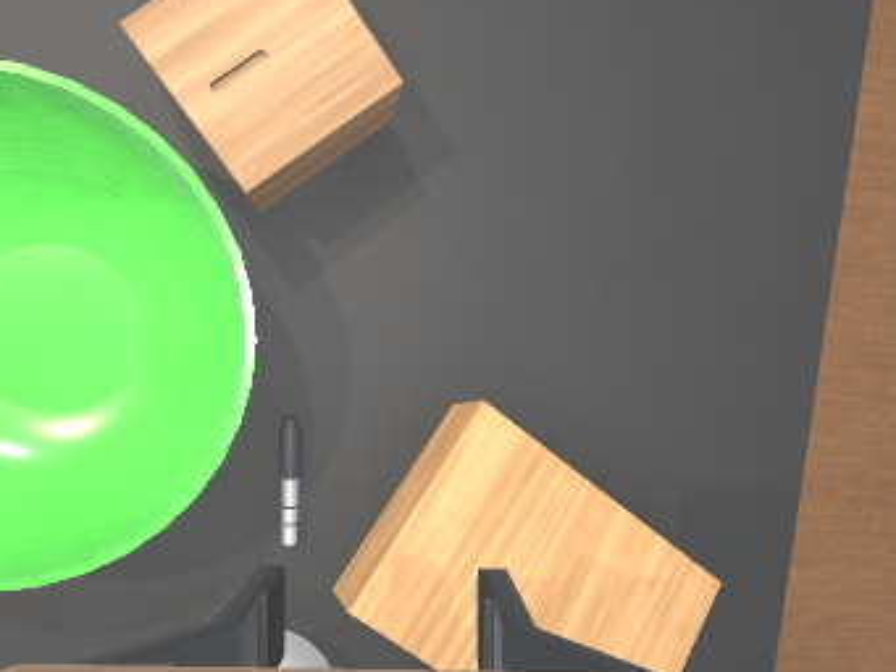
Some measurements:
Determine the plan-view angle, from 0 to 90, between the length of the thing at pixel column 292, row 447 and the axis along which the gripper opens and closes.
Roughly 89°
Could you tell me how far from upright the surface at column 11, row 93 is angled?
Roughly 17°
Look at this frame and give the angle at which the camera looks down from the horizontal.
Roughly 78°
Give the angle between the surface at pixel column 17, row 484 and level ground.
Roughly 43°
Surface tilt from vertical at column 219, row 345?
Roughly 40°
